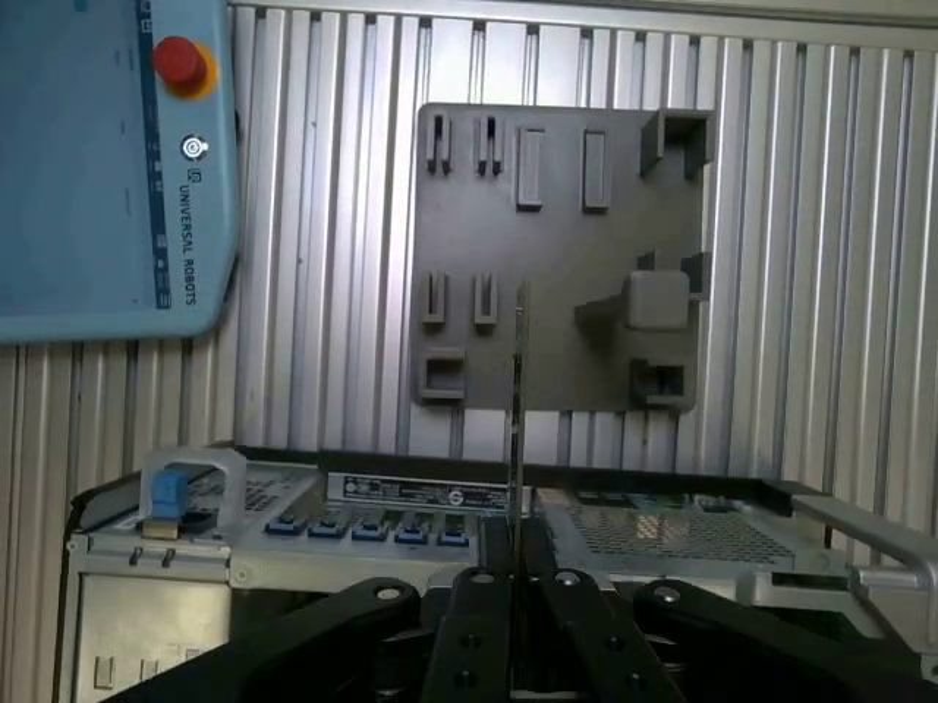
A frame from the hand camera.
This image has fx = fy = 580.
* **the grey fixture tray near 578,204 width (real):** 19.9 centimeters.
